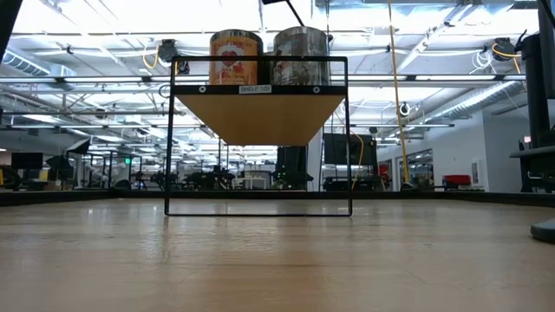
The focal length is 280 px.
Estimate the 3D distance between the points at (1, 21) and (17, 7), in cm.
3.9
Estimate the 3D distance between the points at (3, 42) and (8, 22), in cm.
3.1
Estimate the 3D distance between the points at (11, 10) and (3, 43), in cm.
5.0
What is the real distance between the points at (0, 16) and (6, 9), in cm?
1.6
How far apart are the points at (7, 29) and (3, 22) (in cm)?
1.1
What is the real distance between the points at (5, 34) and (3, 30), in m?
0.006
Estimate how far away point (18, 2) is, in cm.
42.4
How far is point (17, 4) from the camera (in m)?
0.42
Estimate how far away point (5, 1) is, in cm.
40.1
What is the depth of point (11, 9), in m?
0.41
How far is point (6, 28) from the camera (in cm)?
41.3
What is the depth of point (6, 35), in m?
0.41
